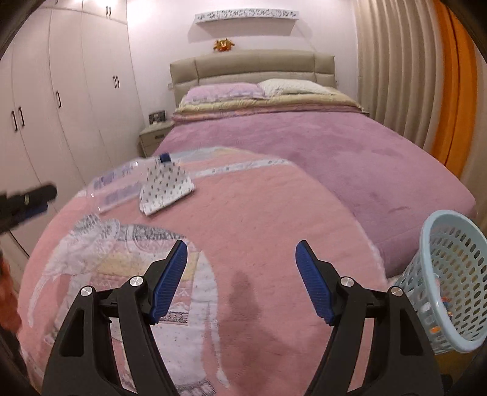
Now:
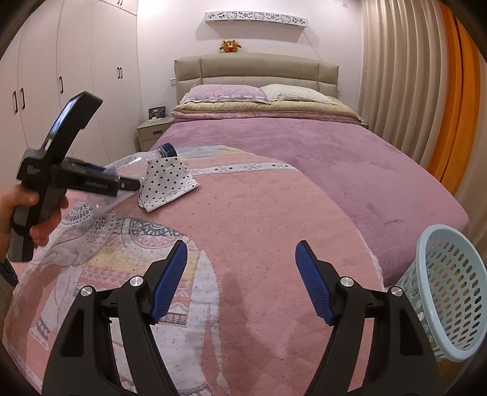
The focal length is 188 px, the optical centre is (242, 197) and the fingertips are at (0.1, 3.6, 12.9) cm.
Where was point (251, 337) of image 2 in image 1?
[249, 333]
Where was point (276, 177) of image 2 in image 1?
[272, 174]
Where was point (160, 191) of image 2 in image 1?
[159, 196]
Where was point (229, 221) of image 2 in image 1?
[226, 221]
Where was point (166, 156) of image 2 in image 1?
[163, 161]
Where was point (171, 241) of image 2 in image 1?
[172, 244]
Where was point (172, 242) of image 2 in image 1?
[172, 244]
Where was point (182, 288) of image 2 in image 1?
[183, 288]
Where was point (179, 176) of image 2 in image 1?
[177, 180]
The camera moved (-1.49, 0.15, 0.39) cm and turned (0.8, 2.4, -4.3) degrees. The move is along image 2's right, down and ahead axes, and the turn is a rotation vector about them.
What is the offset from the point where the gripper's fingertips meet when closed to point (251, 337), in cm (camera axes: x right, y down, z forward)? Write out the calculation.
In image 1: (249, 333)
Lens distortion: too large to triangulate
Depth ~ 11.5 cm
Right of the camera ~ 0.7 cm
Down from the camera ~ 10.8 cm
Offset = (right, down, depth) - fingertips = (0.7, 10.8, 11.5) - (0.1, 3.6, 12.9) = (0.6, 7.2, -1.4) cm
Between the fingers? no
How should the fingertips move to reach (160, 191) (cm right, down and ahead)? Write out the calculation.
In image 1: (159, 196)
Lens distortion: small
Without the rotation = (159, 196) rotated by (-0.8, -2.4, 4.3) degrees = (150, 192)
Disparity in x = 150 - 160 = -10 px
Pixels from centre = 150 - 242 = -92 px
Depth = (focal length * move right - pixels from centre * move ahead) / disparity = (188 * (-1.49) - (-92) * 0.39) / (-10) = (-280.12 - (-35.88)) / (-10) = -244.24 / (-10) = 24.4 cm
Right of the camera ~ -11.5 cm
Down from the camera ~ -0.8 cm
Offset = (right, down, depth) - fingertips = (-11.5, -0.8, 24.4) - (0.1, 3.6, 12.9) = (-11.6, -4.4, 11.5) cm
Between the fingers? no
